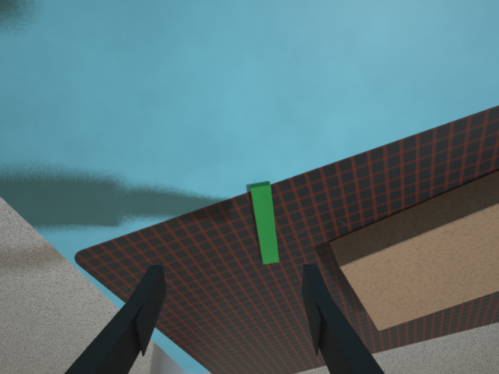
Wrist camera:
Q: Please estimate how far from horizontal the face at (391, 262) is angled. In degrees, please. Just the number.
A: 0
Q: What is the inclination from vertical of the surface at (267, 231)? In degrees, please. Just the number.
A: 90
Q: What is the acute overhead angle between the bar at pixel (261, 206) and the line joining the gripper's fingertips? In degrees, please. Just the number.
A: 83
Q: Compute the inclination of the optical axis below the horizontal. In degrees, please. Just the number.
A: 52
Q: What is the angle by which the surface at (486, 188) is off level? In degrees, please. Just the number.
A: 90
